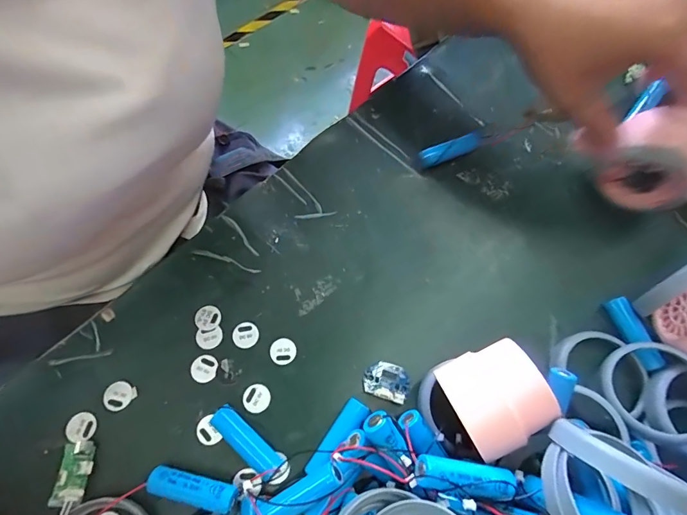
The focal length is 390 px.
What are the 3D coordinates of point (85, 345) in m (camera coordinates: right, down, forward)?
(-0.165, 0.056, 0.249)

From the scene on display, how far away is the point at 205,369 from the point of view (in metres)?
0.248

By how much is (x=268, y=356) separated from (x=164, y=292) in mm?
84

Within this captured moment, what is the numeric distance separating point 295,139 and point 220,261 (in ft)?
3.577

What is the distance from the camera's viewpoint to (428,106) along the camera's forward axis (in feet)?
1.112

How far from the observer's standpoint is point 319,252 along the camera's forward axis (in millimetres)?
278

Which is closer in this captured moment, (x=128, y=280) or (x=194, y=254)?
(x=194, y=254)

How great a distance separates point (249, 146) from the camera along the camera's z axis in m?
0.405

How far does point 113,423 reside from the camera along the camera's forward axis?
0.234 m

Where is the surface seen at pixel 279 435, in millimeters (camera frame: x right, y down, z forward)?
(-39, 109, 238)

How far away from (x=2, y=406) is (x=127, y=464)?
8.5cm

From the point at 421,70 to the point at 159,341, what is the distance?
0.307 meters

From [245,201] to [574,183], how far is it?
26.2 cm

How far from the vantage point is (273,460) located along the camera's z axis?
0.730 ft

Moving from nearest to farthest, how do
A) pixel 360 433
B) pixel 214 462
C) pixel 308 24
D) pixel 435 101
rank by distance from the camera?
1. pixel 360 433
2. pixel 214 462
3. pixel 435 101
4. pixel 308 24

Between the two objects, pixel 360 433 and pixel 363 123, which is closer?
pixel 360 433

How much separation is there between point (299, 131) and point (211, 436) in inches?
46.14

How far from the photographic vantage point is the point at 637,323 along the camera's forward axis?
261 mm

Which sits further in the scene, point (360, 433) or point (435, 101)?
point (435, 101)

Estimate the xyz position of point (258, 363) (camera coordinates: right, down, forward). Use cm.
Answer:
(-5.5, 6.9, 25.2)

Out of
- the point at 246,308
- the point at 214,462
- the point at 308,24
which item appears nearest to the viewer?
the point at 214,462

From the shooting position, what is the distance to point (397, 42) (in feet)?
2.586

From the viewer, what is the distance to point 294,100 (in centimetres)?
132.8
